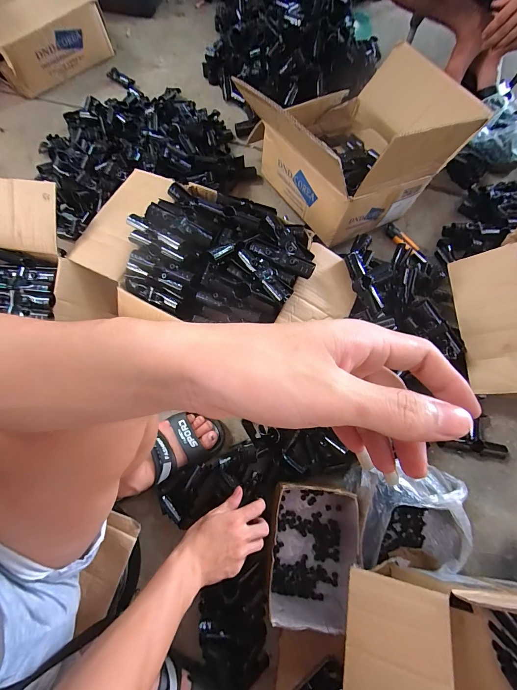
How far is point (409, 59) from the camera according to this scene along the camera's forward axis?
73.0cm

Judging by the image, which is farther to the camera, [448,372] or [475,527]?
[475,527]

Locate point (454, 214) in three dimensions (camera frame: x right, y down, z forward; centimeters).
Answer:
(56.7, -37.8, 86.5)

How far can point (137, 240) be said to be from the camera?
0.591m

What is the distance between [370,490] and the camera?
54.6cm

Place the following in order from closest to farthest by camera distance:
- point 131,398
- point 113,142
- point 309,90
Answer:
point 131,398 < point 113,142 < point 309,90

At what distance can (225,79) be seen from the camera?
2.961 ft

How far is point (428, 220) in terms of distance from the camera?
86.3 centimetres

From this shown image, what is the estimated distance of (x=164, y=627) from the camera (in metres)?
0.331

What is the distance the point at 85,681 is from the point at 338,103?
111.9cm

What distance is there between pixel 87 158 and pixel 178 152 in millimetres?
229

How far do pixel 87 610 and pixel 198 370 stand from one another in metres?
0.556

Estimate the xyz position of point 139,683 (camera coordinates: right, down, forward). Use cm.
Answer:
(-11.2, 31.8, 28.1)

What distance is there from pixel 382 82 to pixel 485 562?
110.6cm

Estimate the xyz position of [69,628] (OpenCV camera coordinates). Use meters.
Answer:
(-0.234, 0.352, 0.371)

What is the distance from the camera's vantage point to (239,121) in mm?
884

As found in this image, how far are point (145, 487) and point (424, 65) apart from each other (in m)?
1.134

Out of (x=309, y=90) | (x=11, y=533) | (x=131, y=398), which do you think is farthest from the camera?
(x=309, y=90)

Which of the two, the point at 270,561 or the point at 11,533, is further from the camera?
the point at 270,561

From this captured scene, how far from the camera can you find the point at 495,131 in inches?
32.83

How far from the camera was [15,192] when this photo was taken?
59.0cm

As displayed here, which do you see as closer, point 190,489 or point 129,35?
point 190,489

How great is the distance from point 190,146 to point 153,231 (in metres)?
0.393
